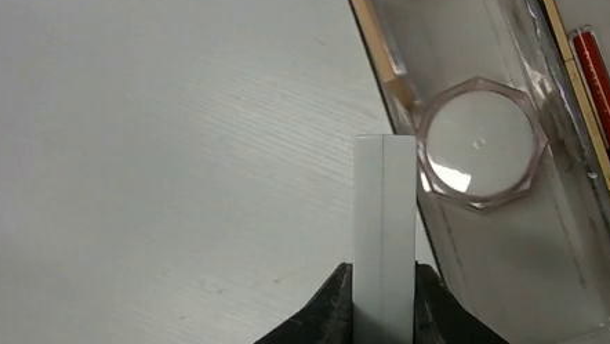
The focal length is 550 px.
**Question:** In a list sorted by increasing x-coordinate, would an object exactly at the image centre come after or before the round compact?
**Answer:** Before.

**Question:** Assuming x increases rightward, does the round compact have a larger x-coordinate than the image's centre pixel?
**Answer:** Yes.

